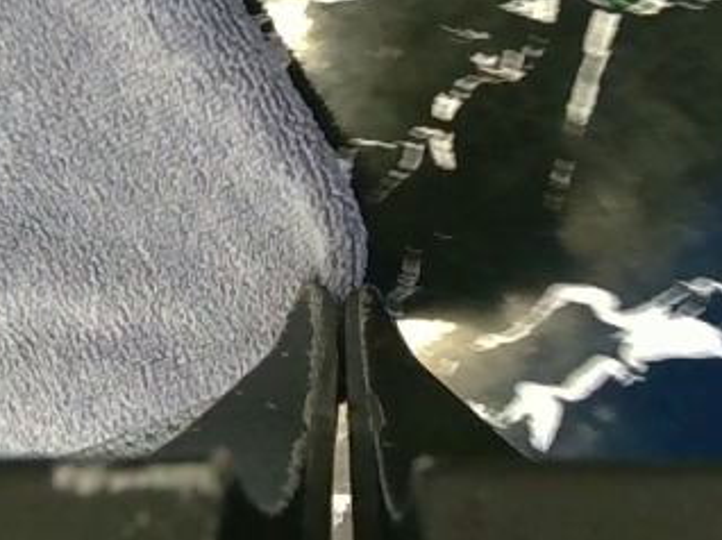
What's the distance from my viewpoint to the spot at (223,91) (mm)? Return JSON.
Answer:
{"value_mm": 137}
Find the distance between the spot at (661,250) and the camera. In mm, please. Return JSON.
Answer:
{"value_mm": 144}
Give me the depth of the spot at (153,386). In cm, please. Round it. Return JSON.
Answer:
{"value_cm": 16}
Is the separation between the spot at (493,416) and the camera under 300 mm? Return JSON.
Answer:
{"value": true}
